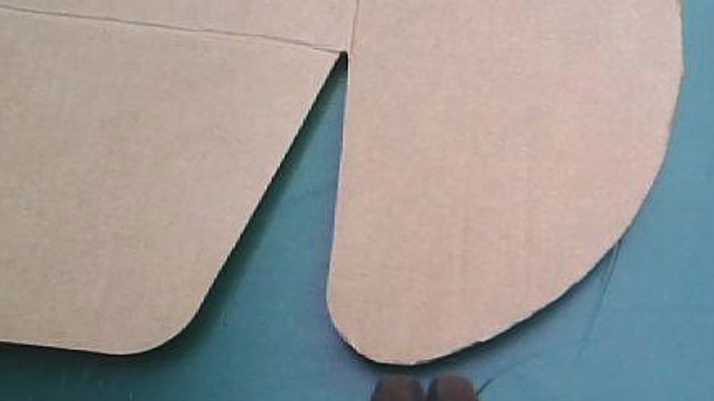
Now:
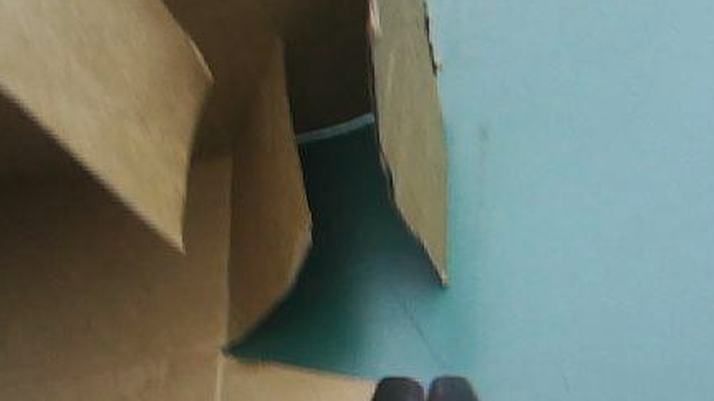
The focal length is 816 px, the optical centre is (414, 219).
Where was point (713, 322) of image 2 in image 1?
out of view
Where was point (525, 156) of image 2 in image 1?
out of view
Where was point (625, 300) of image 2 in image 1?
out of view
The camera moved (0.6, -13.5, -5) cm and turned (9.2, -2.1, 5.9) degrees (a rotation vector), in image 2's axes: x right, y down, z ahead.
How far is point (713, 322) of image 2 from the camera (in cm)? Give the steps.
In image 1: out of view, so can't triangulate
Depth ≈ 33.3 cm
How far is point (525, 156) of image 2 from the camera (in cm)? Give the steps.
In image 1: out of view, so can't triangulate
Depth ≈ 38.0 cm
